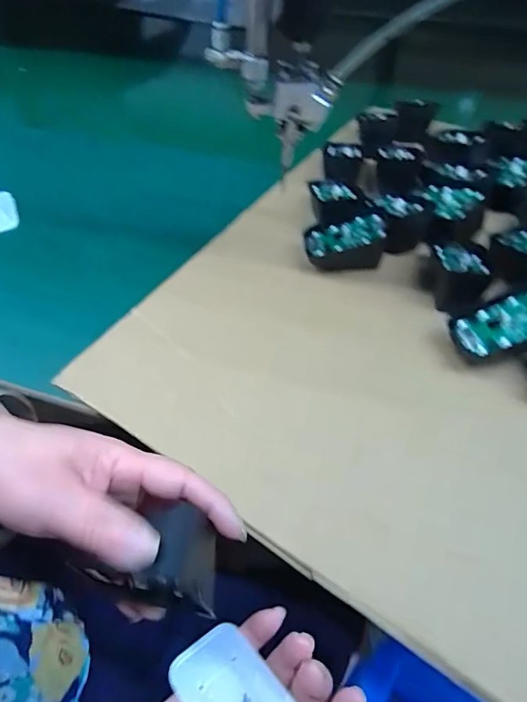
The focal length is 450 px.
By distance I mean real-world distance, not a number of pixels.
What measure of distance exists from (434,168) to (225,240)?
226mm

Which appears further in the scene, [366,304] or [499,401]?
[366,304]

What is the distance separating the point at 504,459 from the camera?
0.991 feet

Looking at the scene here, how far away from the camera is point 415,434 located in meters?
0.311

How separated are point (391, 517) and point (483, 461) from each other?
0.247ft

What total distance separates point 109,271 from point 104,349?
0.101m

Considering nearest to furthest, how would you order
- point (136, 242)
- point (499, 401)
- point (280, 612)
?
1. point (280, 612)
2. point (499, 401)
3. point (136, 242)

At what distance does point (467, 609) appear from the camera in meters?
0.244

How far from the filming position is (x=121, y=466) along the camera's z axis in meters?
0.211

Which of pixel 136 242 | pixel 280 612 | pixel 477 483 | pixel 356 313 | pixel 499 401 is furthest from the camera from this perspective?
pixel 136 242

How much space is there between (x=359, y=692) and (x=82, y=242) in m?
0.421

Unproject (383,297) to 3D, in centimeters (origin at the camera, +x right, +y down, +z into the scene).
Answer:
(9.7, -4.2, 39.1)

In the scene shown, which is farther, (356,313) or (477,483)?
(356,313)

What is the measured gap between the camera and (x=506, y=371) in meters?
0.344

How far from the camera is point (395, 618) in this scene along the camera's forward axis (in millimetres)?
239

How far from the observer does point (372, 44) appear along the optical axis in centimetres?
28.5

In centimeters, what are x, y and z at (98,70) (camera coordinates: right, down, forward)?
(-26.0, -43.0, 72.0)

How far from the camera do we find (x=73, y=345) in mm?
353

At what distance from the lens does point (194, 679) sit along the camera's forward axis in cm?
21.3

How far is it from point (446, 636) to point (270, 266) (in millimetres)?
302

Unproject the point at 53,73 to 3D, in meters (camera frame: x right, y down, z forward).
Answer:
(-0.328, -0.424, 0.713)

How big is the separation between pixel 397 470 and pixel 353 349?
10.0 centimetres

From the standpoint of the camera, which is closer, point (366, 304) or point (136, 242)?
point (366, 304)
